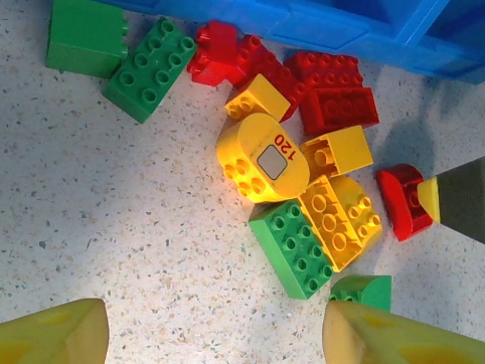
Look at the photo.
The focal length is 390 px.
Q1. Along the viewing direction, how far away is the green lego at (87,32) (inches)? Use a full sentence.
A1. The distance between the lens and the green lego at (87,32) is 8.6 in.

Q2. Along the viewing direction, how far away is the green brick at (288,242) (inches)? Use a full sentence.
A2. The distance between the lens and the green brick at (288,242) is 10.3 in.

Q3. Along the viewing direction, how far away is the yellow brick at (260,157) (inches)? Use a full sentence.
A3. The distance between the lens and the yellow brick at (260,157) is 9.9 in.

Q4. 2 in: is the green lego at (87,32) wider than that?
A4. No.

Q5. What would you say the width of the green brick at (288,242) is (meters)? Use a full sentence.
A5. The real width of the green brick at (288,242) is roughly 0.036 m.

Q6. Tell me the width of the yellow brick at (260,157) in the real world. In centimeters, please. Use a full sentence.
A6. Width-wise, the yellow brick at (260,157) comes in at 6.0 cm.

